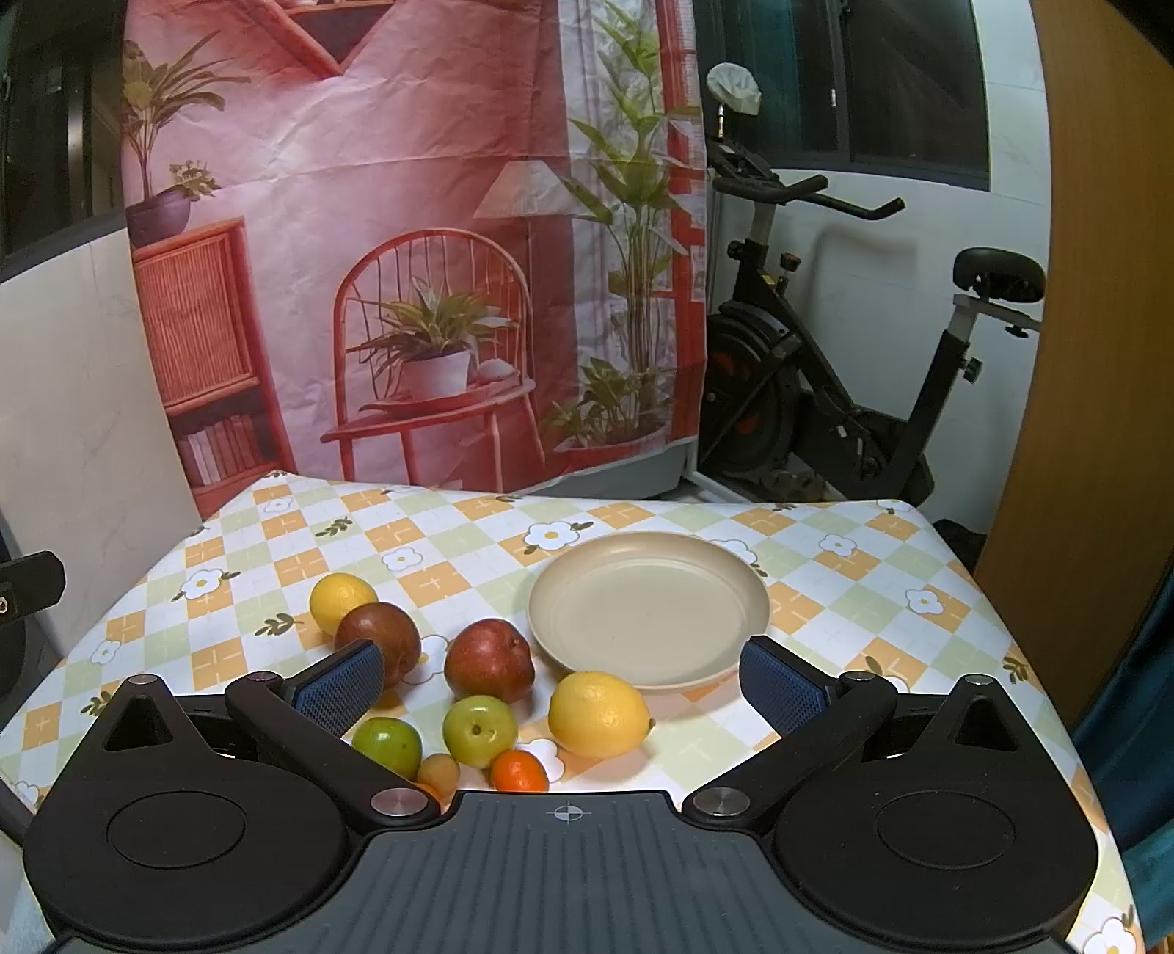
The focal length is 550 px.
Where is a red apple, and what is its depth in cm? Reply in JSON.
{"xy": [486, 660], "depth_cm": 34.9}
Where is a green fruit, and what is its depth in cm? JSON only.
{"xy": [478, 726], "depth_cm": 31.4}
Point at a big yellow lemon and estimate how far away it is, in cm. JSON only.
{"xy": [596, 717], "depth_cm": 30.8}
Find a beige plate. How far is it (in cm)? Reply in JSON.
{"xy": [658, 610], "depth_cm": 45.3}
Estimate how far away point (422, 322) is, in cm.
98.0
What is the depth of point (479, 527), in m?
0.60
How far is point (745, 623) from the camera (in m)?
0.42
